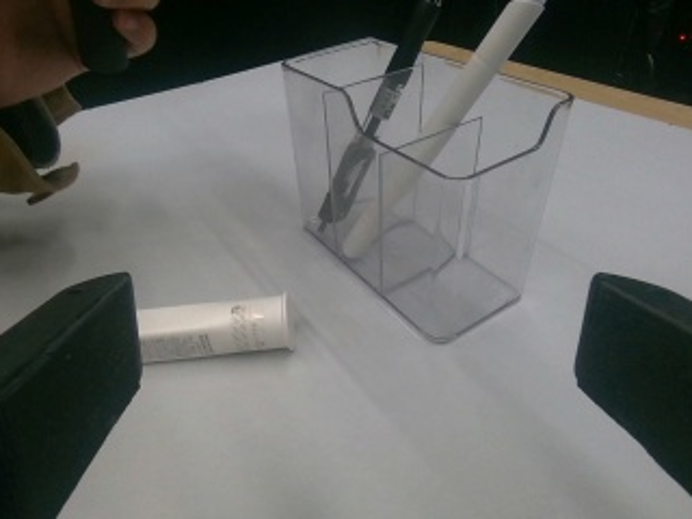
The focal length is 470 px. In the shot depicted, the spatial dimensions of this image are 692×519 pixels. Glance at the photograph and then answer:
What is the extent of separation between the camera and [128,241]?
29.4 centimetres

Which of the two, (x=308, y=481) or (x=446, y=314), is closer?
(x=308, y=481)

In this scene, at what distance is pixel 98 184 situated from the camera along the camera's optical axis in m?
0.36

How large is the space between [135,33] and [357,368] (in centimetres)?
19.4

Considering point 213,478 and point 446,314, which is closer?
point 213,478

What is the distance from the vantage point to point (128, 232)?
0.30m

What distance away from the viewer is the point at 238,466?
174 mm

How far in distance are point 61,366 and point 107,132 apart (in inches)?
17.27

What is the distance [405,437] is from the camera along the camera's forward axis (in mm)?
183

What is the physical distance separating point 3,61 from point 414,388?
0.839 feet

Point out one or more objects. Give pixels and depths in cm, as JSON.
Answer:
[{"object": "white tube", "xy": [210, 327], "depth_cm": 20.4}, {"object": "holder", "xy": [485, 217], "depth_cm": 18.5}]

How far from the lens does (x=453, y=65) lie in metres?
0.22

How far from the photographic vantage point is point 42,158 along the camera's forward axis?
26.9 cm

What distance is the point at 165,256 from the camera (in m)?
0.28

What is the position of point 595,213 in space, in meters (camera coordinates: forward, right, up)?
(0.299, 0.152, 0.028)

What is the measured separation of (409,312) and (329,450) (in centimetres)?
7.6

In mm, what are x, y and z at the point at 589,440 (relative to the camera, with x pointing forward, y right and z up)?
(181, 90, -67)

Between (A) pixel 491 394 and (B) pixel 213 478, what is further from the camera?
(A) pixel 491 394
